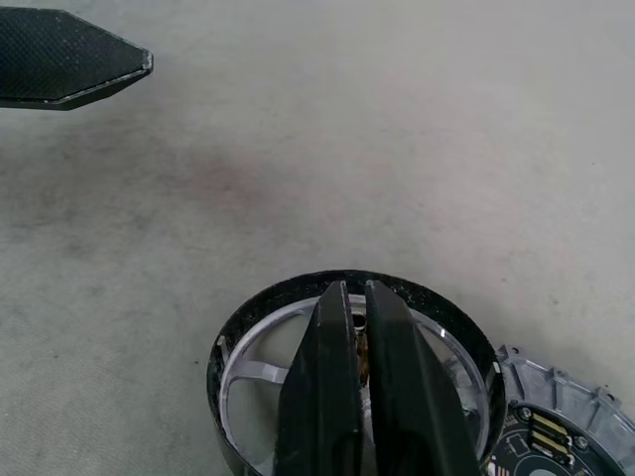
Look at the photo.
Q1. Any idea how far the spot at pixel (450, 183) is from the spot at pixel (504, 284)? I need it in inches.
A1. Estimated: 2.2 in.

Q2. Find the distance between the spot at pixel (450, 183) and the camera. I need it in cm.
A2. It's roughly 18.7 cm from the lens.

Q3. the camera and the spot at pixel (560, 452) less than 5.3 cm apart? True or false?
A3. False.

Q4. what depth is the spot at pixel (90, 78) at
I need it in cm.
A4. The depth is 11.6 cm.

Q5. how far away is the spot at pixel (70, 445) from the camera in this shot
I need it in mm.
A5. Its depth is about 115 mm.

